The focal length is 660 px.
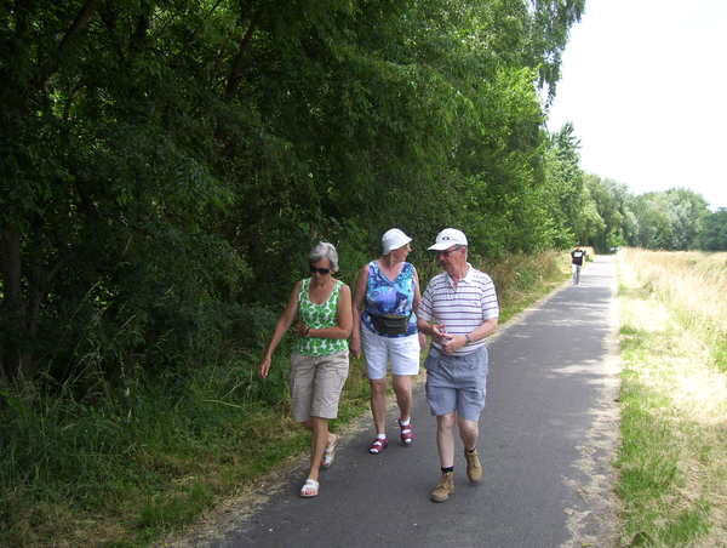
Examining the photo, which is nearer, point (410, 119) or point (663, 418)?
point (663, 418)

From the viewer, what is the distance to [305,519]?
13.9 ft

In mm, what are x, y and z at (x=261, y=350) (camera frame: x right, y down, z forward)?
(-1210, 909, 7844)

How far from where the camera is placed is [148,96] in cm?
636

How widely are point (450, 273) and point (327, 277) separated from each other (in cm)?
87

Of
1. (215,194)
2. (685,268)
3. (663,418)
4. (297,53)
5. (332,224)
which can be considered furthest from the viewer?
(685,268)

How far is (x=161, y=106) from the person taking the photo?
6.29 m

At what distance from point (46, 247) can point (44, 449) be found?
211 centimetres

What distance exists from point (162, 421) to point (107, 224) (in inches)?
70.0

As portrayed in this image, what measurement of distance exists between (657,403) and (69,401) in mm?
5798

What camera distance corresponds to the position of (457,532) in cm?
402

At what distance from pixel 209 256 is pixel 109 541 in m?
3.10

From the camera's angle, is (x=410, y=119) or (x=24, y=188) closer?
(x=24, y=188)

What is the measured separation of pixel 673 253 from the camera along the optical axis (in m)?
41.2

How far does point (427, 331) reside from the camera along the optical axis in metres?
4.69

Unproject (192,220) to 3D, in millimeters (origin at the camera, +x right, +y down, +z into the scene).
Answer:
(-1482, -466, 5738)

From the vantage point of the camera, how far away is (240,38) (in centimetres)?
834

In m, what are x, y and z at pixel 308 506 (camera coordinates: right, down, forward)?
(-0.37, 1.56, 4.46)

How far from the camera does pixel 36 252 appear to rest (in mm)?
5828

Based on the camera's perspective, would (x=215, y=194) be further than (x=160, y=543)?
Yes

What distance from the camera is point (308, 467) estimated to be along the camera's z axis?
17.2 ft

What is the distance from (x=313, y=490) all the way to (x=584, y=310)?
14.5 metres

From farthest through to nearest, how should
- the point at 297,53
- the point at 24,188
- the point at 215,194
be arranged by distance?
the point at 297,53 > the point at 215,194 > the point at 24,188
